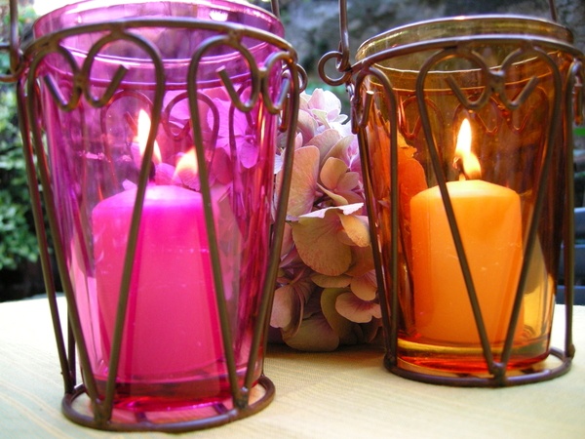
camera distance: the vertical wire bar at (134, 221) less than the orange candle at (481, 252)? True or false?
True.
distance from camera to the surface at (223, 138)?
346 millimetres.
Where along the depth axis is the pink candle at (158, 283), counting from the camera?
323 millimetres.
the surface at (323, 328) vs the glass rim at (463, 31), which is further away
The surface at (323, 328).
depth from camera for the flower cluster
413 millimetres.
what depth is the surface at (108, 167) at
330 millimetres.
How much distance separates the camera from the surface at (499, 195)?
359 millimetres.
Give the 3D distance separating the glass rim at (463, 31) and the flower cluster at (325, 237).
107 millimetres.
